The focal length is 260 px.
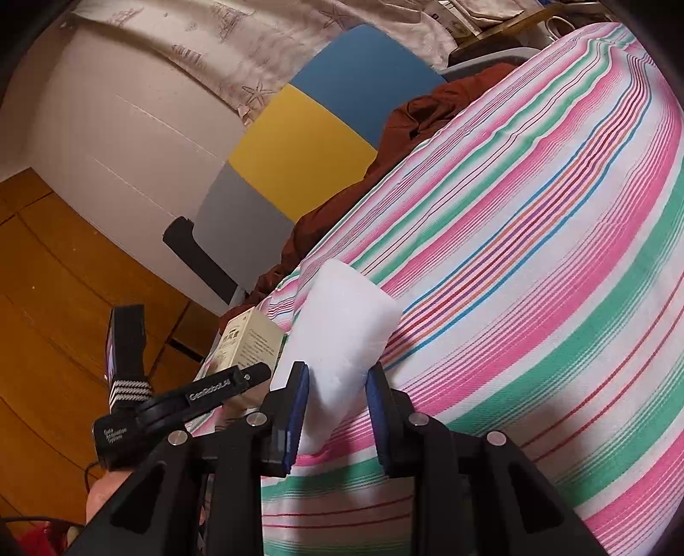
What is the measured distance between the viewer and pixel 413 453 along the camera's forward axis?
2.55 inches

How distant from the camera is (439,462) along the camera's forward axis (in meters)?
0.055

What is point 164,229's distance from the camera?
3.846 feet

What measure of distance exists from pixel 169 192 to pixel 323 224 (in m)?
1.144

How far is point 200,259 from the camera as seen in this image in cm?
111.0

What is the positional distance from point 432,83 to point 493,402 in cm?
94.2

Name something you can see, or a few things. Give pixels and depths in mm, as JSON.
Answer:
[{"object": "white foam block", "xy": [342, 342], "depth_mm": 113}]

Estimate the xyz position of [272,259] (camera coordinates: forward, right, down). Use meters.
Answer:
(0.971, -0.238, -0.150)

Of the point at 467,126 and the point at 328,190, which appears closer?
the point at 467,126

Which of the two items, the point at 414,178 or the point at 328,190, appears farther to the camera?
the point at 328,190

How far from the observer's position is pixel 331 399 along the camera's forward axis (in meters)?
0.117

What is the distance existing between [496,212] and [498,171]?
0.159 feet

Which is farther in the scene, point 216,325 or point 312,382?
point 216,325

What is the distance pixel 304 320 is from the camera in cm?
13.1

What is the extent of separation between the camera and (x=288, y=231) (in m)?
0.907

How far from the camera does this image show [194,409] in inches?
5.32

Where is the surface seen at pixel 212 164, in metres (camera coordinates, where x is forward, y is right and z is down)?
(1.006, -0.571, -0.624)

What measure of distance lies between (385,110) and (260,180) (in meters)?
0.488
